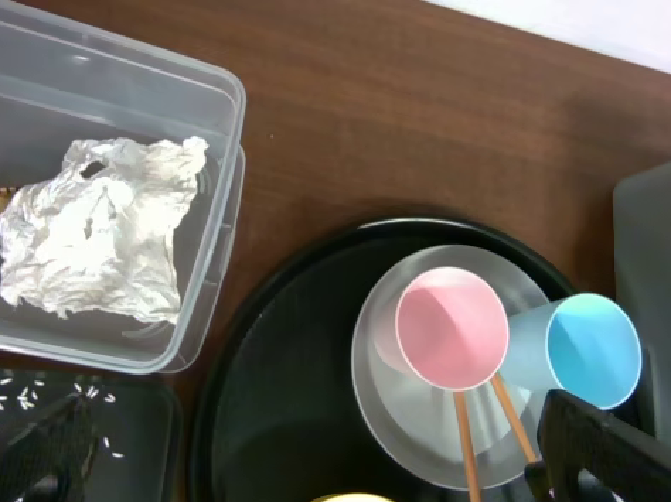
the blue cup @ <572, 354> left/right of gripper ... right
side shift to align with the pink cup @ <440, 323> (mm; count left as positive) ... -79
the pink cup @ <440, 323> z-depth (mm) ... 303
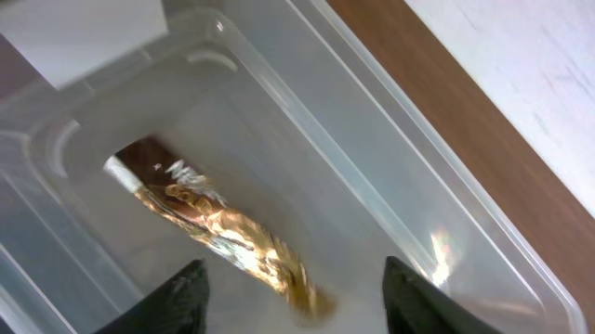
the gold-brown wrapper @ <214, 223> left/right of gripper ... left
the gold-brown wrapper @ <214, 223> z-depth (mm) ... 193
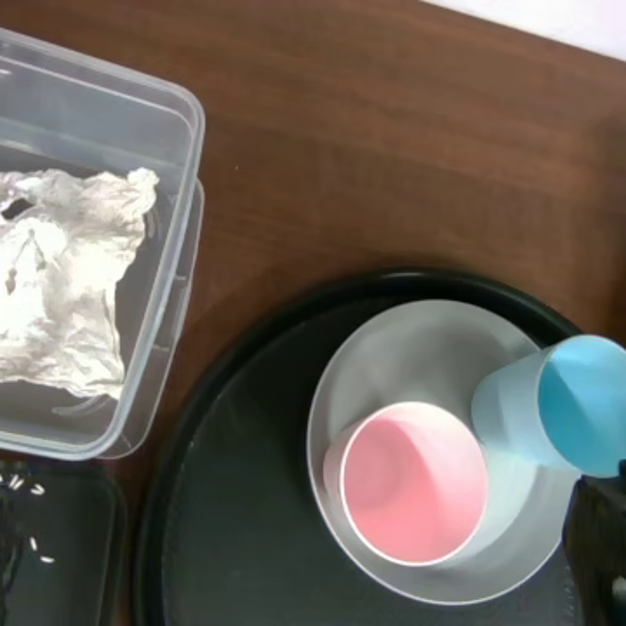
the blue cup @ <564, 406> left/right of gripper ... right
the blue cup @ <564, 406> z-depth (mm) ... 360
